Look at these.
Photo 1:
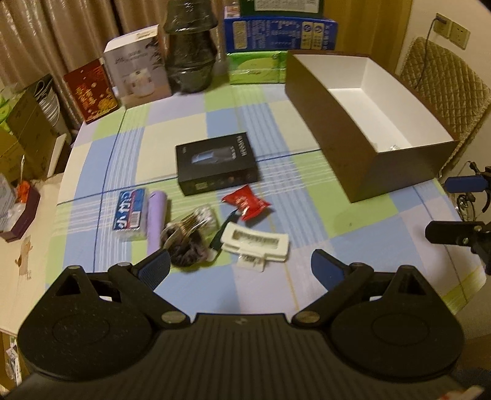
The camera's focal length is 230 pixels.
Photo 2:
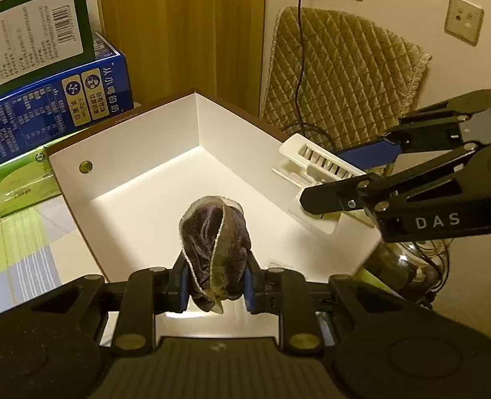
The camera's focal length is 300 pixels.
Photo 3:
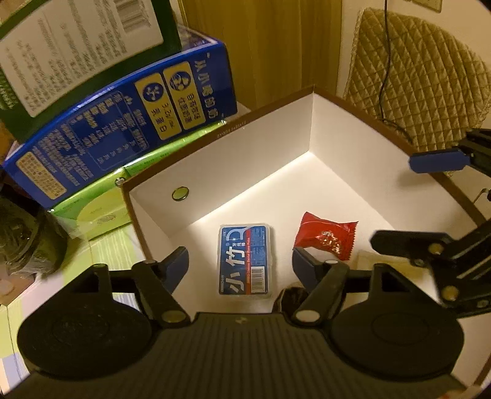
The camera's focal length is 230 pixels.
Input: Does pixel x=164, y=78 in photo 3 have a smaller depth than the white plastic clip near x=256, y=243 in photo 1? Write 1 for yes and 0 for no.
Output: 1
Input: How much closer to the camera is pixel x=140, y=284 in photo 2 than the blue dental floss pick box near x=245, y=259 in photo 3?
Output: 13.9 cm.
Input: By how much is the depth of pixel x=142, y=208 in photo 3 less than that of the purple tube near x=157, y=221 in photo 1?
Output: 9.6 cm.
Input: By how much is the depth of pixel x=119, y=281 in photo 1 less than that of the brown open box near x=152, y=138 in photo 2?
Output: 35.6 cm.
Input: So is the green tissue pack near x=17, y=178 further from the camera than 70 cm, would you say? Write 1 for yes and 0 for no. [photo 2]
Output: 0
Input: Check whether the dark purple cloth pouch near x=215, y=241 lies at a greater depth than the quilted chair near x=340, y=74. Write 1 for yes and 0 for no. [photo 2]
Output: 0
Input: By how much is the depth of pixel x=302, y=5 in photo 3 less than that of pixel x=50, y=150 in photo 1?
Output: 55.0 cm.
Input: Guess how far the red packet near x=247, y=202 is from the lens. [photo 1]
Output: 32.8 cm.
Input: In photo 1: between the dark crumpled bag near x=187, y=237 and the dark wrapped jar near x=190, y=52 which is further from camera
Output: The dark wrapped jar.
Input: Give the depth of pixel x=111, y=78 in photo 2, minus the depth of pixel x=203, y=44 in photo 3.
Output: 16.4 cm.
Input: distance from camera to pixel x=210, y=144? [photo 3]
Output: 22.3 cm.
